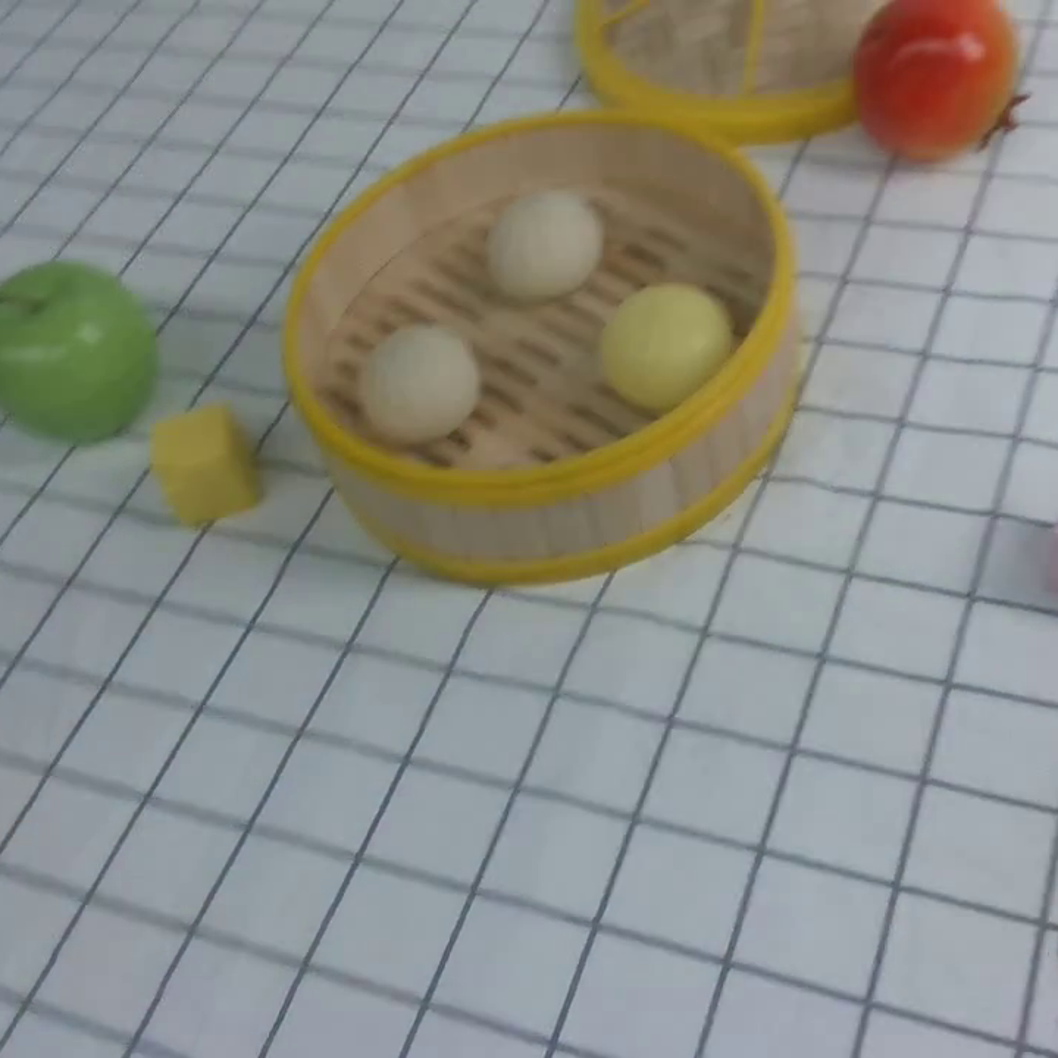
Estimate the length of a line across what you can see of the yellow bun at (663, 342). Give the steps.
Real size ≈ 5.6 cm
Opposite edges: (616, 390), (710, 296)
Size in the image = √((710 - 616)² + (390 - 296)²) = 133 px
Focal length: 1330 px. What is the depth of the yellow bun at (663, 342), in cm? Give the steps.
Depth = focal length · real size / size in the image = 1330 · 5.6 / 133 = 56.0 cm
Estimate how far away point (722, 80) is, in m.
0.70
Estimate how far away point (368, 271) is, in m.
0.63
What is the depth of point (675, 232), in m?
0.63
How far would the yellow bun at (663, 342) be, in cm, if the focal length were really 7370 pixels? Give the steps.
Depth = focal length · real size / size in the image = 7370 · 5.6 / 133 = 310.3 cm
